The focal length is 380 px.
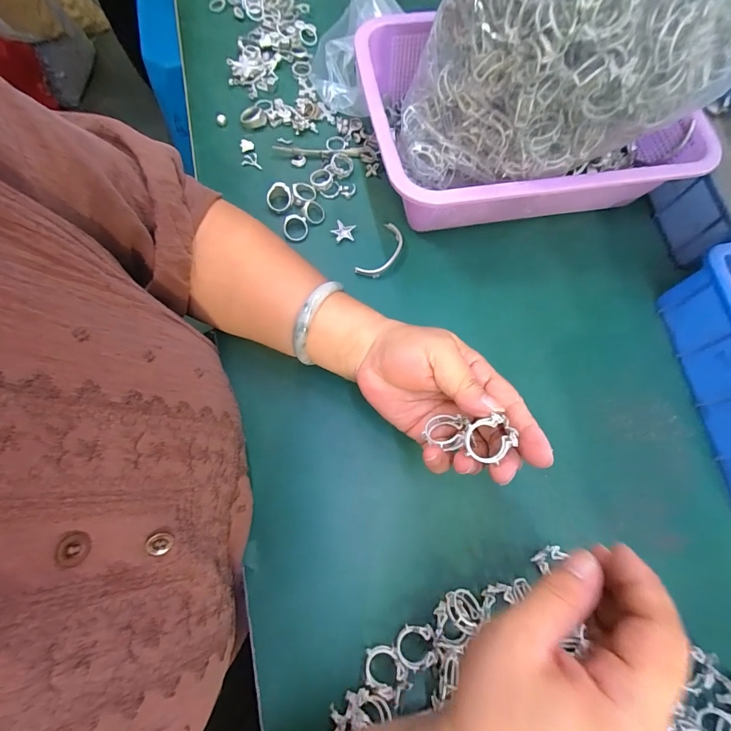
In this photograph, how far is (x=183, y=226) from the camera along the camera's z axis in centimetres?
25.6

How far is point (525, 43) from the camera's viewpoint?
233mm

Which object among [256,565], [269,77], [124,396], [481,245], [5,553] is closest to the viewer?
[5,553]

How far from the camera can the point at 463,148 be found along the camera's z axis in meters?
0.313

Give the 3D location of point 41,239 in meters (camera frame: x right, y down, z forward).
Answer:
(-0.143, -0.055, 0.165)

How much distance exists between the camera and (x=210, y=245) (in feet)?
0.905

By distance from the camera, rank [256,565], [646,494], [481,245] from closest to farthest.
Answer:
[256,565] < [646,494] < [481,245]

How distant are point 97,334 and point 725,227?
491mm

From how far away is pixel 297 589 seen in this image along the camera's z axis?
0.277 metres

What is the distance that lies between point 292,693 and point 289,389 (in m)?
0.215

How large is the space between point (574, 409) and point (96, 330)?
1.173ft

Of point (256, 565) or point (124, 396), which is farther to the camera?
point (256, 565)

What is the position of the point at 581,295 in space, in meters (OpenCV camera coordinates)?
(0.216, -0.070, 0.376)

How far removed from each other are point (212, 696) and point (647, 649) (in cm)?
21.7

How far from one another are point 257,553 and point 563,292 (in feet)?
1.194

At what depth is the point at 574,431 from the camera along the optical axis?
0.330m

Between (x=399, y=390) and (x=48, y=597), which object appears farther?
(x=399, y=390)

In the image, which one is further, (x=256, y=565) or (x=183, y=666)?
(x=256, y=565)

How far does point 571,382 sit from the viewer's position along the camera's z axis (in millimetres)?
346

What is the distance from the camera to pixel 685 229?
37.0cm

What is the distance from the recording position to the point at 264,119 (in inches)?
15.90

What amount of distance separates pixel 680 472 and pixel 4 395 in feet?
1.474

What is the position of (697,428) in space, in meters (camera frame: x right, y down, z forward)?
(0.293, 0.055, 0.331)
